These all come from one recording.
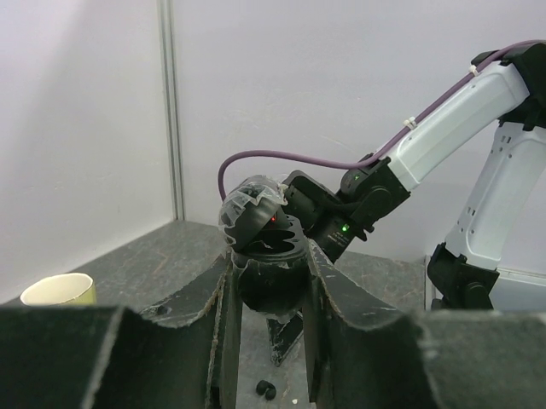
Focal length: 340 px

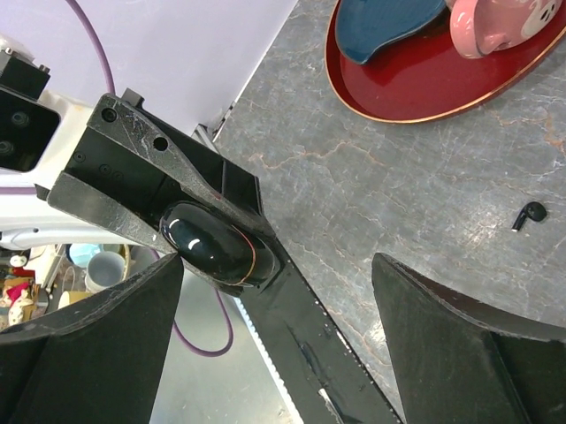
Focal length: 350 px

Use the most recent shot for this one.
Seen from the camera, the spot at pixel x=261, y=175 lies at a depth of 58.2 cm.
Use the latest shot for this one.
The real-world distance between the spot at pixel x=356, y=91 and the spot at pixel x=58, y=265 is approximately 122.9 cm.
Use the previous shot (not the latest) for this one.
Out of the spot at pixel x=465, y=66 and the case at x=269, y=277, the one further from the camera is the spot at pixel x=465, y=66.
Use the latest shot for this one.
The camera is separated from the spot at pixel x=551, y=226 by 30.1 cm.
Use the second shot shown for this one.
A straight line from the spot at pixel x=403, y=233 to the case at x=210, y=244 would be 30.3 cm long.
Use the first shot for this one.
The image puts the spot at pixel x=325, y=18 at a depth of 74.5 cm.
